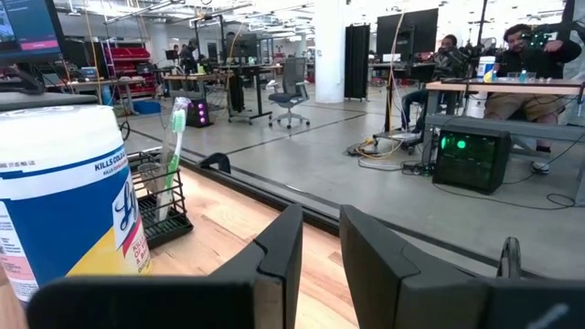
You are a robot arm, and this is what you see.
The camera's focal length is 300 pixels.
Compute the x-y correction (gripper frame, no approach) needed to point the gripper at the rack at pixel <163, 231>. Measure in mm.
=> Approximately 202 mm to the left and 187 mm down.
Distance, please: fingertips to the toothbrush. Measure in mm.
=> I estimate 339 mm.
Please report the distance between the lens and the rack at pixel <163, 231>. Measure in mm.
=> Looks like 431 mm.
